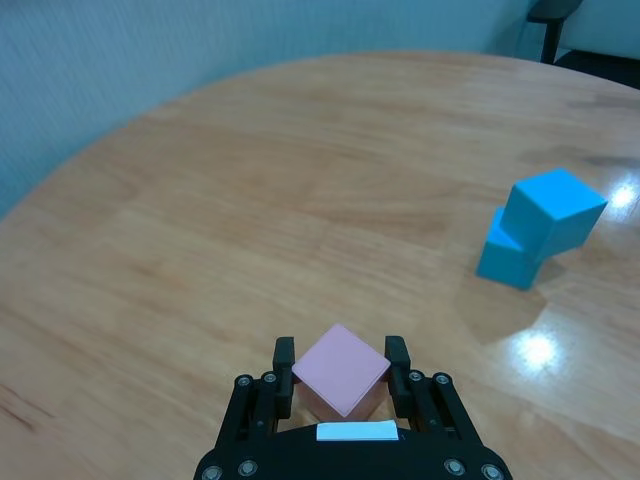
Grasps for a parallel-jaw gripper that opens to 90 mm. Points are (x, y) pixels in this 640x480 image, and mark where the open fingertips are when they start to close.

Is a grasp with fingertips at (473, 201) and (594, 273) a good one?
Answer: Yes

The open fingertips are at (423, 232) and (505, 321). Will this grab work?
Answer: No

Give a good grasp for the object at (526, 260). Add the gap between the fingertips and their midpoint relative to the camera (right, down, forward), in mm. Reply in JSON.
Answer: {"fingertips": [[470, 216], [607, 257]], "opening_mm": 69, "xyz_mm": [119, -5, 211]}

